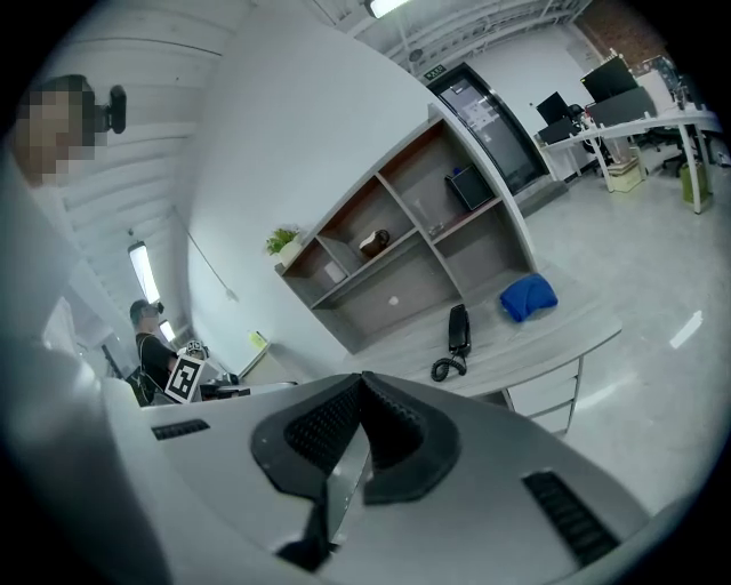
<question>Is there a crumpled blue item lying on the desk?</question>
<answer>Yes</answer>
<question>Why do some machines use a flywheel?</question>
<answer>A flywheel stores rotational energy and helps keep a machine's speed steady.</answer>
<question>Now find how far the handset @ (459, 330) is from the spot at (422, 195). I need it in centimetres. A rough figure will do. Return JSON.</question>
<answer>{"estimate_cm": 47}</answer>
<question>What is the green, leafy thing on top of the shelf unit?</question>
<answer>A potted plant</answer>
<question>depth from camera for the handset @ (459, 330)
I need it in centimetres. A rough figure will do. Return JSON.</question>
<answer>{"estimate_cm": 44}</answer>
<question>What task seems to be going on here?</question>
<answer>Handling items on a desk</answer>
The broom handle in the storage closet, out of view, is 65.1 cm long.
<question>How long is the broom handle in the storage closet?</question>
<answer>The broom handle is 65.1 cm long.</answer>
